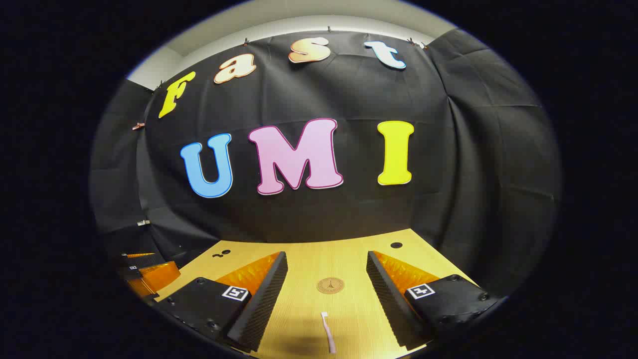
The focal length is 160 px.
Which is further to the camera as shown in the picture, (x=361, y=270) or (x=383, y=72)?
(x=383, y=72)

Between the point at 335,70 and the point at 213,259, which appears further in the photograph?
the point at 213,259

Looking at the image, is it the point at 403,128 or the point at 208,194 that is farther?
the point at 208,194

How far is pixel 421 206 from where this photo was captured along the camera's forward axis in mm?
670

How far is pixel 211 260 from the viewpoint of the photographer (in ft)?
1.91

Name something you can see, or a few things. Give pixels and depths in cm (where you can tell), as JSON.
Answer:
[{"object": "toothbrush", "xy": [328, 332]}, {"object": "round coaster", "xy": [330, 285], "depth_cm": 42.6}]

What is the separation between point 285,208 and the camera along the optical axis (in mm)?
689

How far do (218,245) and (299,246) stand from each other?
51.1cm

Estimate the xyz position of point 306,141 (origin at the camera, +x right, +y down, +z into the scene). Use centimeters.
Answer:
(-5.3, -19.1, 60.8)

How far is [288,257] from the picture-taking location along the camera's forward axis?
63.6 cm

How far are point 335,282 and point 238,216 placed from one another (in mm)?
561

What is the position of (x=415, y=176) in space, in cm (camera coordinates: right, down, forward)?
(43.2, -4.1, 63.7)

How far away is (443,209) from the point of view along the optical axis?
64.8cm

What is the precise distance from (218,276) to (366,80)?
3.737 feet

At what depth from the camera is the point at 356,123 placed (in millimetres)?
594

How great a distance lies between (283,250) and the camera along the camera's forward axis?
0.70m

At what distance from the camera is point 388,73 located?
1.739 feet

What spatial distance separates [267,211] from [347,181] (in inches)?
15.12
